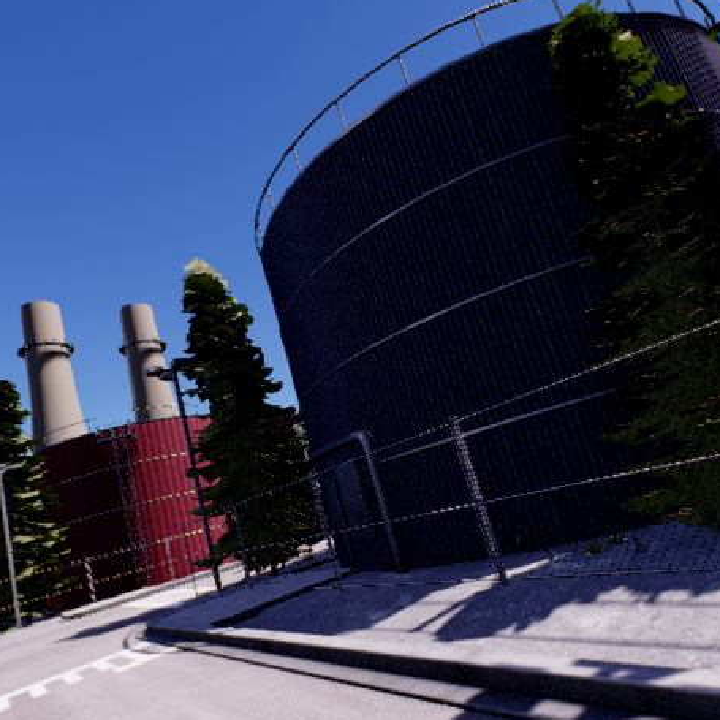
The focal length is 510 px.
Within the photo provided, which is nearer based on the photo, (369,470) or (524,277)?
(524,277)

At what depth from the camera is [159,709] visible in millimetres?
7364

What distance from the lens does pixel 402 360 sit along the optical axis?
44.4 ft

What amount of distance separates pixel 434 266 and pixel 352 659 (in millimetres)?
9393

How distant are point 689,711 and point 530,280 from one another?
981cm

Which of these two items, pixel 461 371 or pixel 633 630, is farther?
pixel 461 371

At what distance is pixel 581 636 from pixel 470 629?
77.4 inches

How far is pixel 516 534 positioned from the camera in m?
11.5

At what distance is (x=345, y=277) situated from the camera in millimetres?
14929

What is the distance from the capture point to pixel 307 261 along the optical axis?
1625cm

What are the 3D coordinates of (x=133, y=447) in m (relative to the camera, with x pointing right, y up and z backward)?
(-17.10, -6.63, -37.50)

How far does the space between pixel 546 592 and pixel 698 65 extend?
47.4 feet

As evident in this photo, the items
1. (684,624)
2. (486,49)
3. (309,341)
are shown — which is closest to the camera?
(684,624)

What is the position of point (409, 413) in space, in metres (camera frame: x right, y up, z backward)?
(1.29, -1.45, -13.34)

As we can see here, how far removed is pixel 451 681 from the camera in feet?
17.9

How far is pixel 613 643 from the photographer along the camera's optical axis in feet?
19.7

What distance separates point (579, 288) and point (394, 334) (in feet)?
15.1

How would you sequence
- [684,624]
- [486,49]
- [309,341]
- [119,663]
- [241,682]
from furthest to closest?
[309,341], [486,49], [119,663], [241,682], [684,624]

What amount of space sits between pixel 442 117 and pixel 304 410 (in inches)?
399

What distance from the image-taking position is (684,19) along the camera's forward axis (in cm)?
1473

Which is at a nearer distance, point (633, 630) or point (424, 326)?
point (633, 630)

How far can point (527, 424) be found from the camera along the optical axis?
11.8m

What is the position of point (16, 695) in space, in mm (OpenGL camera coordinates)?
(-8065, -7879, -11150)
